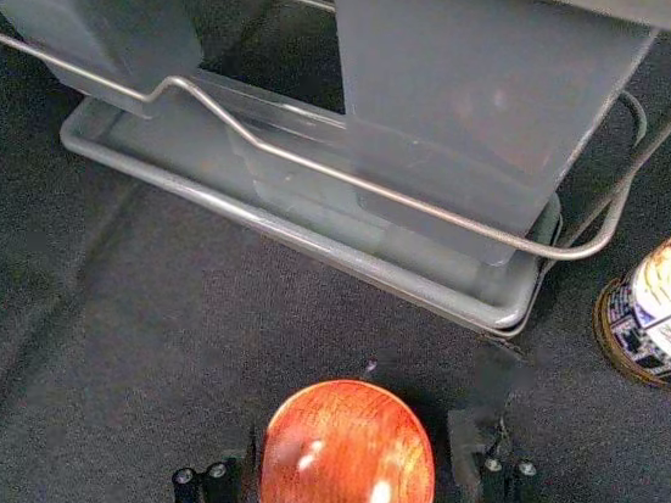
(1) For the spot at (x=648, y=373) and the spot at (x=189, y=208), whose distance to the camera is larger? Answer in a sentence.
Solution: The spot at (x=189, y=208) is the farther one.
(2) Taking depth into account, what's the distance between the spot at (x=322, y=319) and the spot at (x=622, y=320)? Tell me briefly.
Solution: Just about 11.5 cm.
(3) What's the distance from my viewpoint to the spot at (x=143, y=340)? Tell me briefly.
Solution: Close to 21.4 cm.
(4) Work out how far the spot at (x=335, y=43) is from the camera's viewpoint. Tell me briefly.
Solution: 26.9 cm.
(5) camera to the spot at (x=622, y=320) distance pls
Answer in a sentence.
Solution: The depth is 17.4 cm.
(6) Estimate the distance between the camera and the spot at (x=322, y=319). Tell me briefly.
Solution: About 21.1 cm from the camera.
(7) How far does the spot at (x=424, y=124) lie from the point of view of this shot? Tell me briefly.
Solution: Around 12.4 cm.
